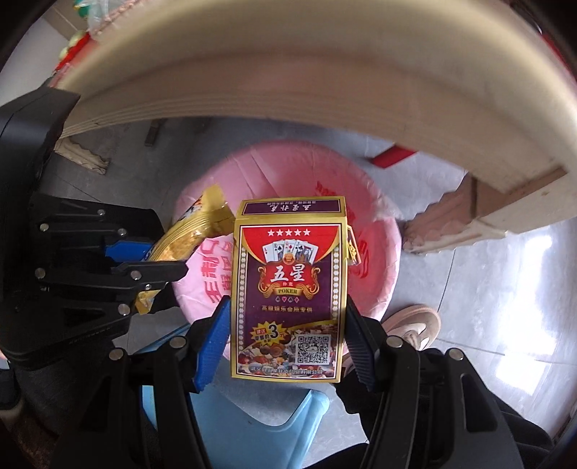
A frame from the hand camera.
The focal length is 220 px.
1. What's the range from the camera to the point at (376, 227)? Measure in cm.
22.5 centimetres.
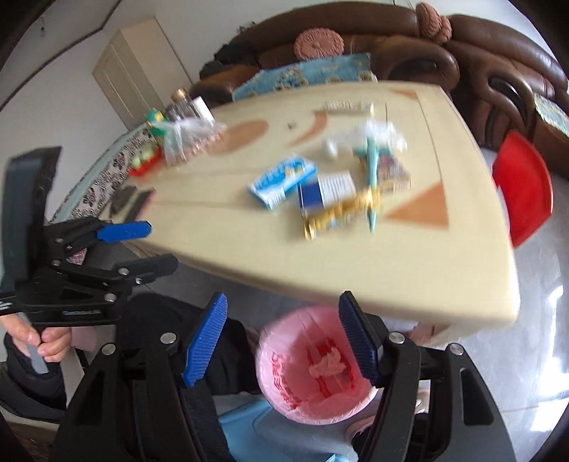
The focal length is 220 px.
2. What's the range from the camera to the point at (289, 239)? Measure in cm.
31.4 centimetres.
